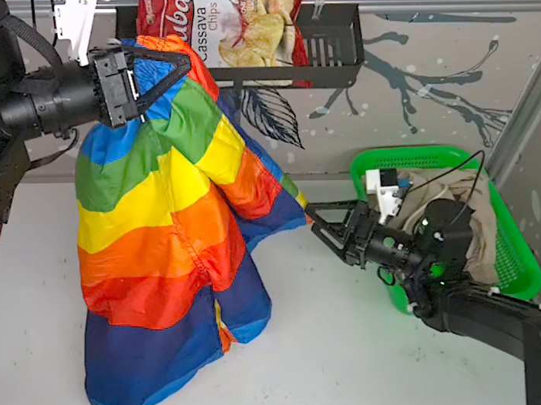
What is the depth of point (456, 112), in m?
1.18
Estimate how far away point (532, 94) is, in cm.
110.8
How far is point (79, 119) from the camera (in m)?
0.51
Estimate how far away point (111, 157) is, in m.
0.62
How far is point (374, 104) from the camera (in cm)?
117.1
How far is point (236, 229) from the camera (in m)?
0.72
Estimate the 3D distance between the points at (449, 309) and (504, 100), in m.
0.65
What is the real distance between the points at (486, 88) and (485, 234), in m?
0.32
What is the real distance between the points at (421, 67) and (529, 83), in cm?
21.5
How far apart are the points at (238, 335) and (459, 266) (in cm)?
32.1
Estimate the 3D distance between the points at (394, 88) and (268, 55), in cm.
36.1
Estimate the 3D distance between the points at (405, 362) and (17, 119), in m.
0.77
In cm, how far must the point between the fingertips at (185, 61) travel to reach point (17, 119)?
17.4
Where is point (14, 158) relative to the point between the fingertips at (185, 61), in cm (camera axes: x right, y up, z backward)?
-13.7, -10.7, 9.6
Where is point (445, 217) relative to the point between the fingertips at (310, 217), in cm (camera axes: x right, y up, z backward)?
14.8, -0.2, 14.3
